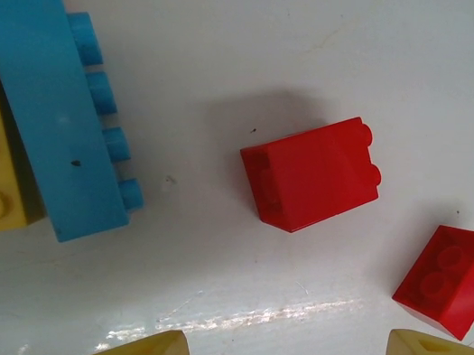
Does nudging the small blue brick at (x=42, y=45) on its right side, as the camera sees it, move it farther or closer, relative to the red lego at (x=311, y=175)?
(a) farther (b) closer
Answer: (a)
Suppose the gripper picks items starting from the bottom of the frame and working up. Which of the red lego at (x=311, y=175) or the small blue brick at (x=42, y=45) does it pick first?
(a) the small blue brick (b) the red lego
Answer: (b)
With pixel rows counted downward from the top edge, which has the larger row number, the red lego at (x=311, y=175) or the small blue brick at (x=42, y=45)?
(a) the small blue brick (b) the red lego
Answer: (b)
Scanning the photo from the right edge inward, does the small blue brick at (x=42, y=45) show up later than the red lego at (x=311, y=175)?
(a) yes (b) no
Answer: (a)
